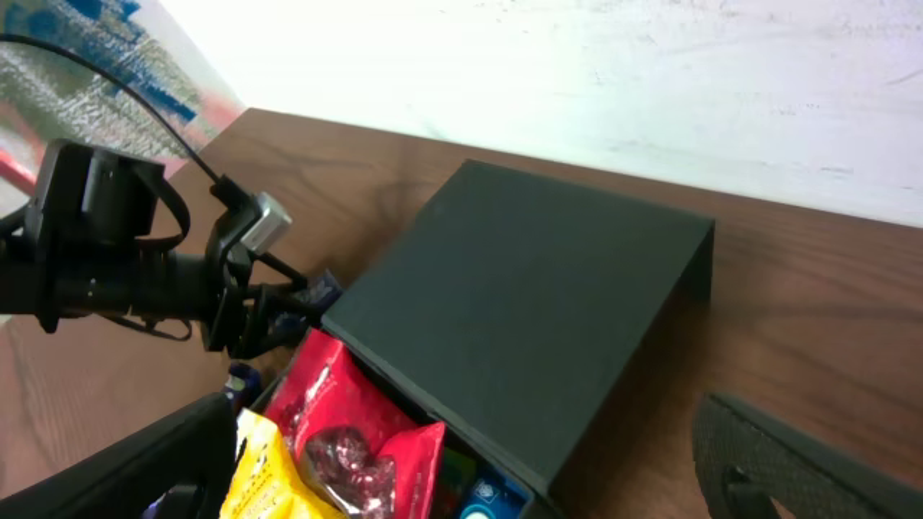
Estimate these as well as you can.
Current distance from fingertips to the yellow packet seen at column 270, row 495? Answer: About 22.9 cm
